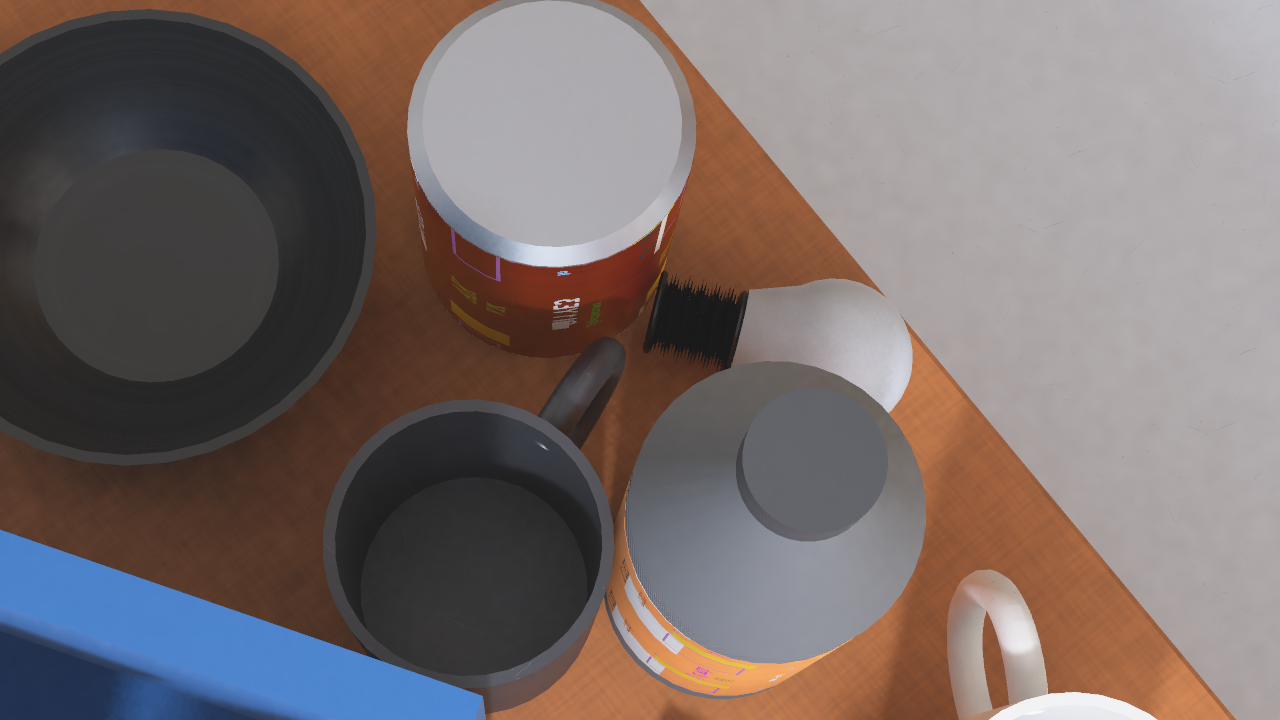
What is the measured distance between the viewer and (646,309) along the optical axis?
64.6 cm

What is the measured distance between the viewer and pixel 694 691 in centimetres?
60.6

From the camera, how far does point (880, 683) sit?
0.62 m

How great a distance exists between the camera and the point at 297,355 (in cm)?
61.5

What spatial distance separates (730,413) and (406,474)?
143 millimetres

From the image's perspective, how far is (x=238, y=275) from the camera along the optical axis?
637 mm

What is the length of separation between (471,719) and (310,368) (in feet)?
0.72

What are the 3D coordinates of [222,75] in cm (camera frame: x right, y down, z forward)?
(-12.3, -8.4, 63.0)

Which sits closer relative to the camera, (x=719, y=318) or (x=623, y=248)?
(x=623, y=248)

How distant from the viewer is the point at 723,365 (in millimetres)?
618

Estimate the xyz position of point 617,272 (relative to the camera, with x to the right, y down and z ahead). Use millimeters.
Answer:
(-6, -23, 560)

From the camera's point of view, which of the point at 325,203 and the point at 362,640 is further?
the point at 325,203

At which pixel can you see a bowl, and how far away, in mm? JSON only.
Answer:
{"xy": [170, 236], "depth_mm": 638}

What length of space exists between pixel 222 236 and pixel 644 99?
0.525ft

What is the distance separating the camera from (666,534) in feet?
1.57

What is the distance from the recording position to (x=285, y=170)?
636 mm

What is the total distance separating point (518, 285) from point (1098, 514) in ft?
2.74

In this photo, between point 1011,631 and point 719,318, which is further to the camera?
point 719,318

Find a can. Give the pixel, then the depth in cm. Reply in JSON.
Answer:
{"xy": [548, 171], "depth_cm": 53.9}
